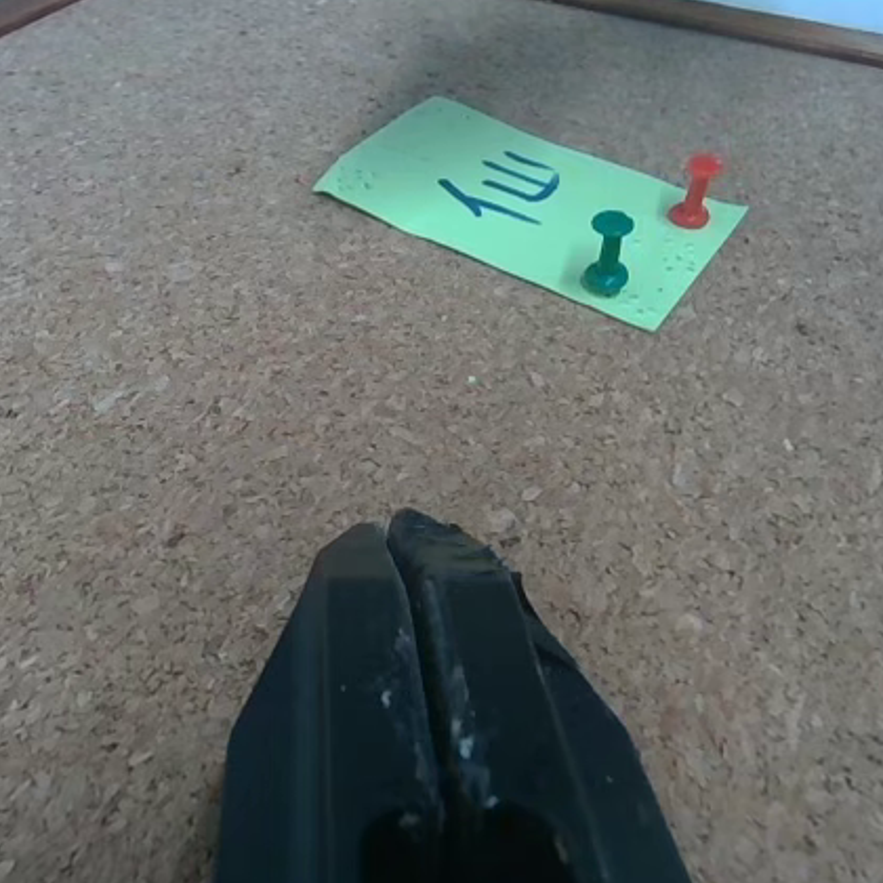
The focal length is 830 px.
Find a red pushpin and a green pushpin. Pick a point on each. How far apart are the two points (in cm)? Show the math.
Red pushpin: at (692, 186), depth ≈ 16.1 cm
Green pushpin: at (610, 255), depth ≈ 14.5 cm
Difference in the image plane ≈ 2.9 cm
Depth difference = 16.1 − 14.5 = 1.6 cm
Distance = √(difference in the image plane² + depth difference²) = √(2.9² + 1.6²) = 3.3 cm
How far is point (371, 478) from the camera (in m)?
0.118
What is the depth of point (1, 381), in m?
0.131
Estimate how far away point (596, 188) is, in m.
0.175
